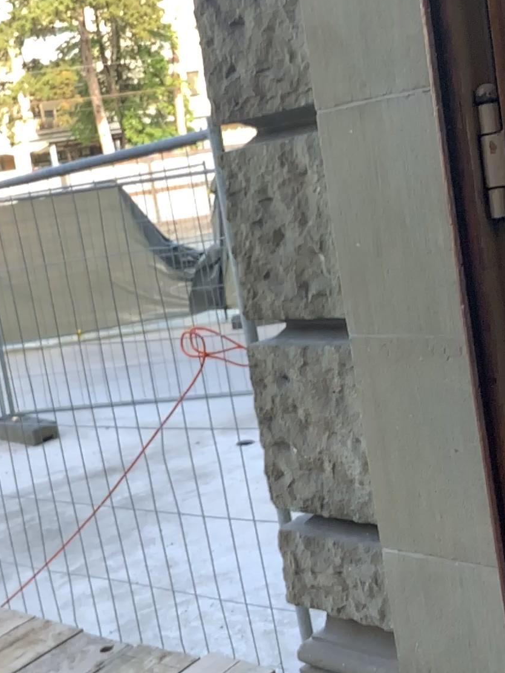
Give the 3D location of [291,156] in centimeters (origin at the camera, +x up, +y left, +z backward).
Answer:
(44, -10, -234)

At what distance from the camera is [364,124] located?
209cm

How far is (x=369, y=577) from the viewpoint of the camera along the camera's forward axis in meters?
2.47

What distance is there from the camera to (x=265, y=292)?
8.11 ft

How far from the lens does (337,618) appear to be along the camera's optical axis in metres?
2.58

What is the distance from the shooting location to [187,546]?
16.5 feet

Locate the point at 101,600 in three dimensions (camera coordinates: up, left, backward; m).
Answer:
(-1.25, 0.71, -4.59)

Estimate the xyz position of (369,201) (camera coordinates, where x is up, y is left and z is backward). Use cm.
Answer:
(29, -25, -213)

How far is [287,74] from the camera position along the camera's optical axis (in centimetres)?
228

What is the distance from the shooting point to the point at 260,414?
258 centimetres

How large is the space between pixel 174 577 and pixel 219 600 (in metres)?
0.41

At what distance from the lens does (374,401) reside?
2274 mm

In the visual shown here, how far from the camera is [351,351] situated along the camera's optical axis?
2312 millimetres
